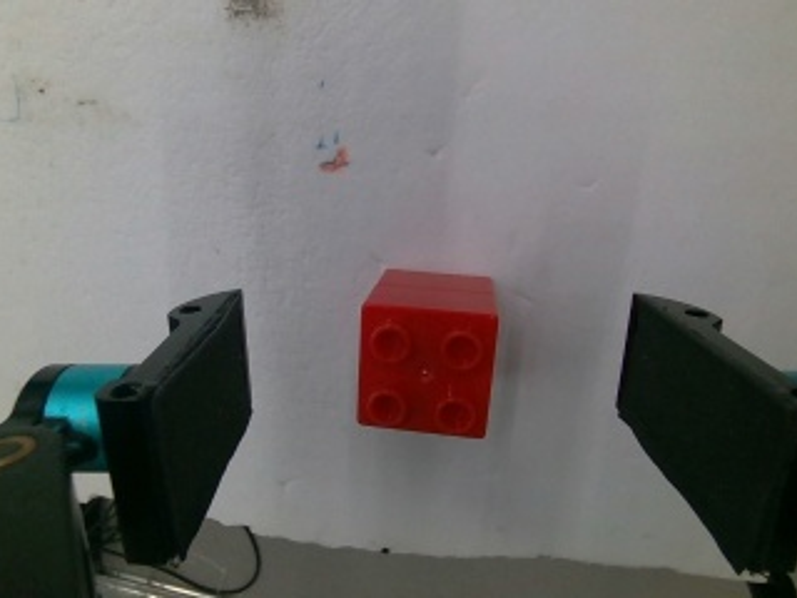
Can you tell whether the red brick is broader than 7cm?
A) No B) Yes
A) No
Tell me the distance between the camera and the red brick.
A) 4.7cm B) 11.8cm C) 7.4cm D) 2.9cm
B) 11.8cm
